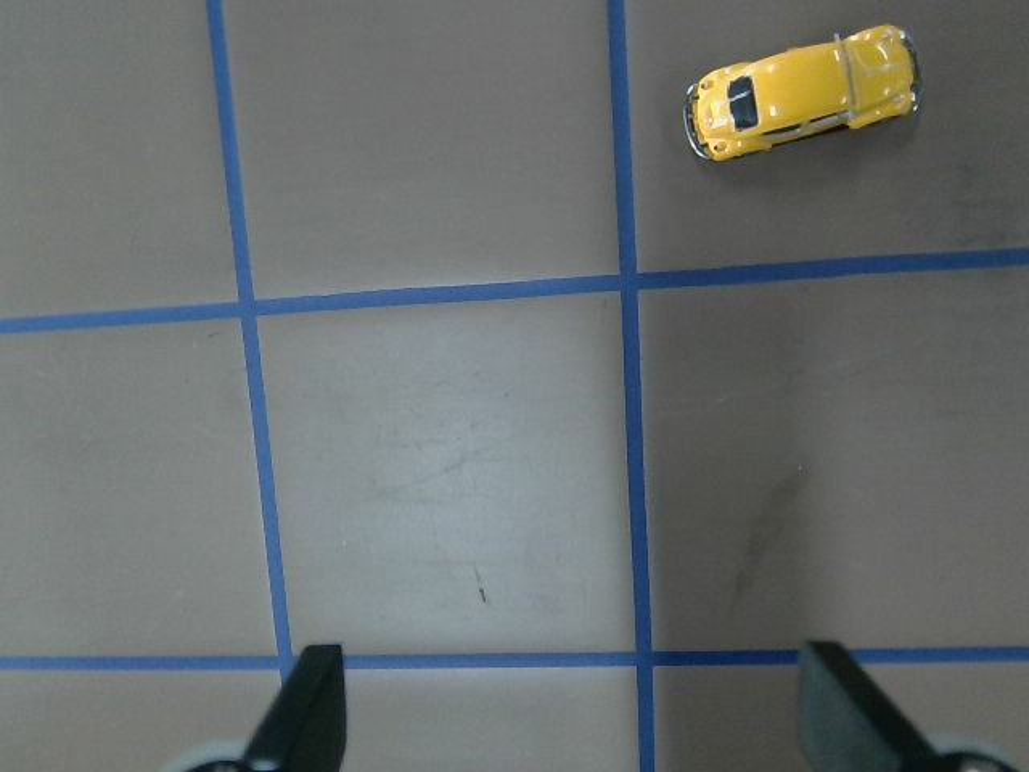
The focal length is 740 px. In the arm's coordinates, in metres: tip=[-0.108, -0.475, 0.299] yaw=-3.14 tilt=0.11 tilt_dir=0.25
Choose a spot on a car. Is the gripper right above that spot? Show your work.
Car: at (856, 81)
Spot straight below the gripper: (591, 415)
Gap right in the picture ≈ 0.138 m
Gap up in the picture ≈ 0.186 m
Picture right, in the arm's axes = (cos(yaw), sin(yaw)) = (cos(-3.14), sin(-3.14)) = (-1.000, -0.002)
Picture up, in the arm's axes = (-sin(yaw), cos(yaw)) = (0.002, -1.000)
Move = gap right · picture right + gap up · picture up = 0.138 · (-1.000, -0.002) + 0.186 · (0.002, -1.000) = (-0.138, -0.186) m
Goal = tip + move = (-0.108, -0.475) + (-0.138, -0.186) = (-0.246, -0.661) m
Length of the move = √((-0.138)² + (-0.186)²) = 0.232 m
Lined up (within 0.02 m)? 0.232 ≥ 0.02, so no
